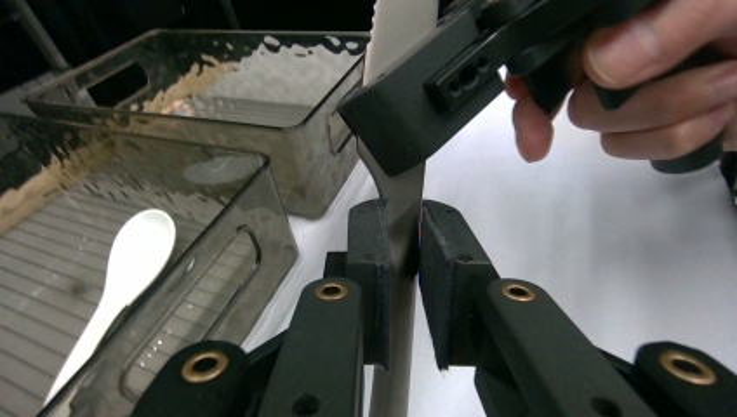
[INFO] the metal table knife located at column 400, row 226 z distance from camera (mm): 99
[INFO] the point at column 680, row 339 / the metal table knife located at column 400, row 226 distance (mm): 181
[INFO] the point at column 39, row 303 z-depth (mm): 243
